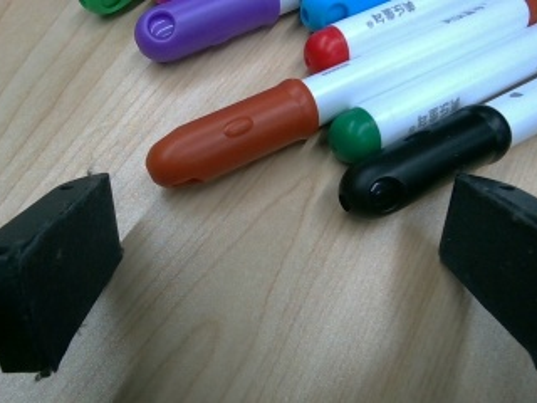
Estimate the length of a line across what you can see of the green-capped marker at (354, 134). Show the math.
Real size ≈ 1.3 cm
Edges: (330, 147), (375, 124)
Size in the image = √((375 − 330)² + (147 − 124)²) = 51 px
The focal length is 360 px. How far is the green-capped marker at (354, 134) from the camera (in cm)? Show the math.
Depth = focal length × real size / size in the image = 360 × 1.3 / 51 = 9.2 cm
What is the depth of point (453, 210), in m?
0.084
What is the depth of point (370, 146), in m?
0.096
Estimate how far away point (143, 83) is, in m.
0.119
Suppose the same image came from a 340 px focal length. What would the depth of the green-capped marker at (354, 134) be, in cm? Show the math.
Depth = focal length × real size / size in the image = 340 × 1.3 / 51 = 8.7 cm
